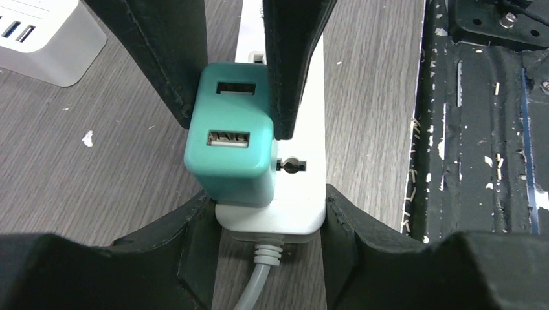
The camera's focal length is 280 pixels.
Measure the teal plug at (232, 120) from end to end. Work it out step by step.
Actual span ≈ 5.3 cm
Endpoints: (227, 204), (236, 63)
Span in pixels = √((236 - 227)² + (204 - 63)²) = 141 px
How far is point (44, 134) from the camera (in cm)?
16.6
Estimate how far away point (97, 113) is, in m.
0.173
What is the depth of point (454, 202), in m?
0.160
